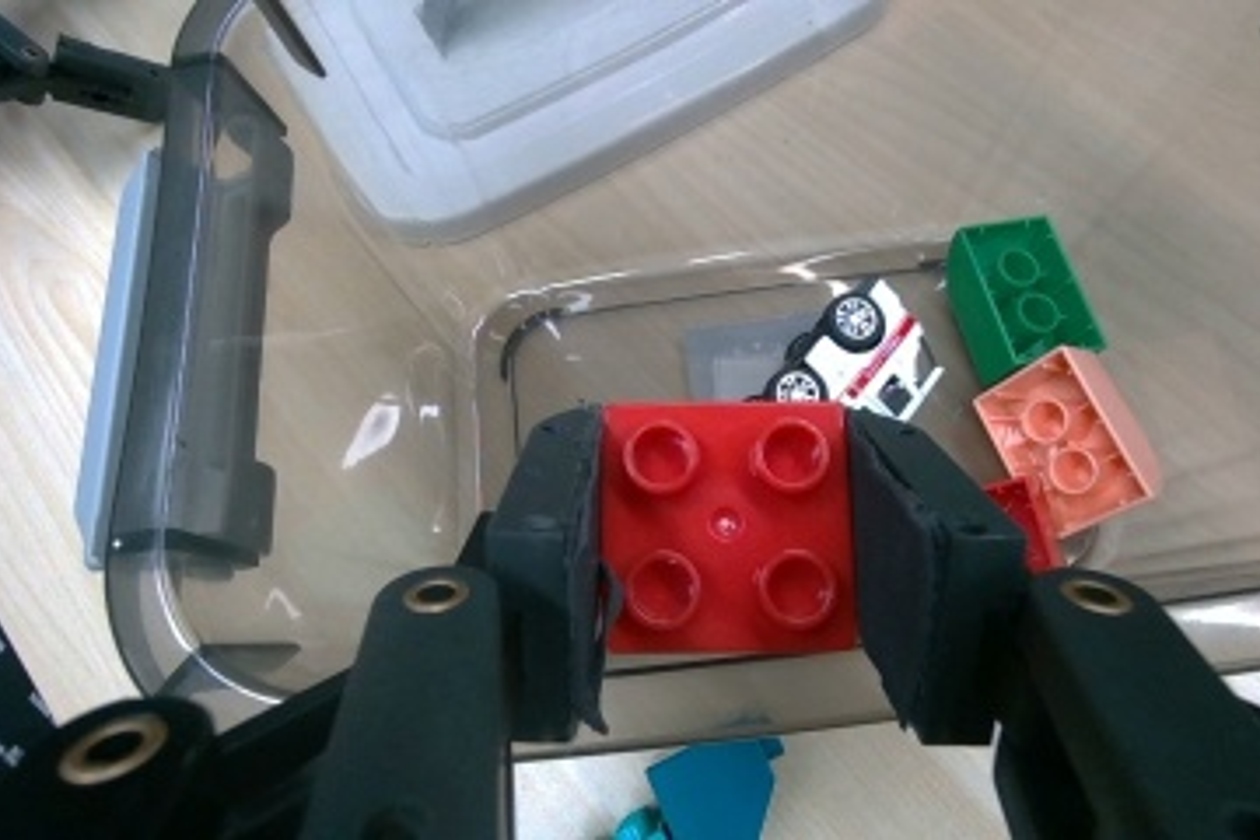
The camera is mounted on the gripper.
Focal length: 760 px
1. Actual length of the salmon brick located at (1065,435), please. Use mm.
It comes to about 47 millimeters.
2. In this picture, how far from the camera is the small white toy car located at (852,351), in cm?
That's 20.8 centimeters.
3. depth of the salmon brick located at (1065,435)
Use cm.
I'd say 21.7 centimeters.
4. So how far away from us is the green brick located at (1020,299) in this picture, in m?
Maybe 0.232 meters.
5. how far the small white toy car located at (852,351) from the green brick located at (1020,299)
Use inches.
It comes to 2.6 inches.
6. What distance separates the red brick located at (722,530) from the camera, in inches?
Roughly 3.8 inches.
